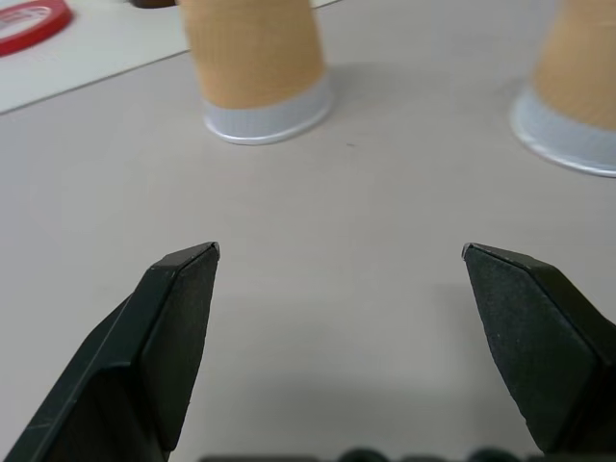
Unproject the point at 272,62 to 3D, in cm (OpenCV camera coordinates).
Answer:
(-1.7, -8.1, 17.9)

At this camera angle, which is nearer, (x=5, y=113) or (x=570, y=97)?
(x=570, y=97)

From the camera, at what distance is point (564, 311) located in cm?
6.6

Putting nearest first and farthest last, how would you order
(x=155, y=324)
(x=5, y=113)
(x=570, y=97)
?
(x=155, y=324) → (x=570, y=97) → (x=5, y=113)

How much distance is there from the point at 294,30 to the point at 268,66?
0.020 meters

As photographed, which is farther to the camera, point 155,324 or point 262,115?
point 262,115

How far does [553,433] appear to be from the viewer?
0.066m

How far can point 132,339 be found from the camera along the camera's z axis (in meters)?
0.061

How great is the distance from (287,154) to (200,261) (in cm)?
12.3

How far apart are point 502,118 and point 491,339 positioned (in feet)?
0.483

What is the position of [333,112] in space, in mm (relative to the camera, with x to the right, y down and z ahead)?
(14, -70, 219)

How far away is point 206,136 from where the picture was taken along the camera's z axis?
220 mm

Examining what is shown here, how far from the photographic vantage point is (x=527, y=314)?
7.5 cm

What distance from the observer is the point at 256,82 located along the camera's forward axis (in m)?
0.185

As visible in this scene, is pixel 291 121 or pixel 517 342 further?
pixel 291 121

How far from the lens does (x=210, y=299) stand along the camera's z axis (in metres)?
0.095

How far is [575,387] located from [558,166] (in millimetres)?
140

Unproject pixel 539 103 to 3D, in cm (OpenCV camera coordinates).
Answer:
(10.6, -5.9, 17.1)

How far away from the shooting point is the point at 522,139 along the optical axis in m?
0.182

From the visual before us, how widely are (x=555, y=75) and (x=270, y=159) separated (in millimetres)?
134

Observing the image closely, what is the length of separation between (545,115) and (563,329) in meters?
0.141

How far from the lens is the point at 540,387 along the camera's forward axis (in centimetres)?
7.0

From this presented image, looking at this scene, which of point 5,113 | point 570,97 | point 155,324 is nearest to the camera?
point 155,324
